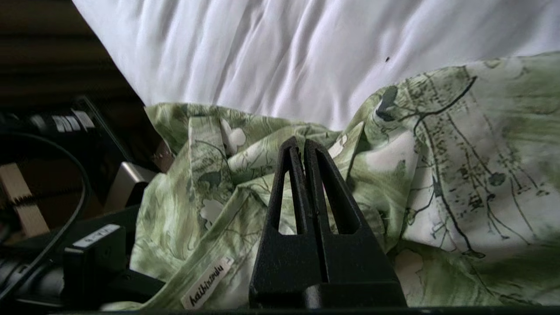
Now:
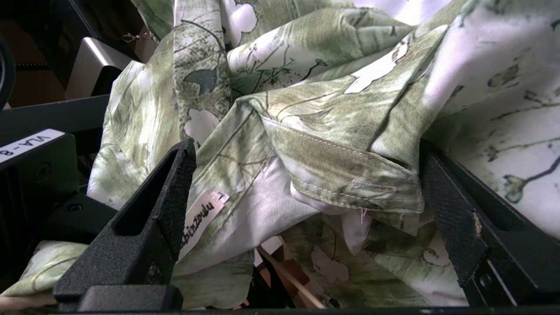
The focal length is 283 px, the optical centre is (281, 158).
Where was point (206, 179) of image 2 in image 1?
[217, 249]
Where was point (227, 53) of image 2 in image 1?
[228, 159]
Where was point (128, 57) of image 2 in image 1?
[155, 173]
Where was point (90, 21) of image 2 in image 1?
[126, 149]
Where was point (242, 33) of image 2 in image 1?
[237, 146]
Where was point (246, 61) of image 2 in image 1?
[241, 163]
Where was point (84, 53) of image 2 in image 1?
[121, 174]
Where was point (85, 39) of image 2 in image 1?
[122, 164]
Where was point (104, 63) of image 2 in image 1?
[136, 180]
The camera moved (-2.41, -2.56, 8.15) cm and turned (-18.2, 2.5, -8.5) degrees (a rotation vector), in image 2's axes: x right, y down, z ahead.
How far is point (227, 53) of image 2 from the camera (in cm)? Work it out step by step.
In image 1: (228, 159)
Lens distortion: small
With the camera's turn undone = (228, 159) rotated by (18.2, -2.5, 8.5) degrees = (219, 56)
Shift in x = 219 − 227 = -8 px, too small to triangulate
Depth ≈ 21.1 cm
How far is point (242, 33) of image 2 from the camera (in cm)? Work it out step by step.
In image 1: (237, 146)
Lens distortion: small
With the camera's turn undone = (237, 146) rotated by (18.2, -2.5, 8.5) degrees = (230, 43)
Shift in x = 230 − 242 = -12 px
Pixels from centre = 230 − 281 = -51 px
Depth = (focal length × move right − pixels from centre × move ahead) ÷ shift = (283 × (-2.41) − (-51) × 8.15) ÷ (-12) = (-682.03 − (-415.65)) ÷ (-12) = -266.38 ÷ (-12) = 22.2 cm
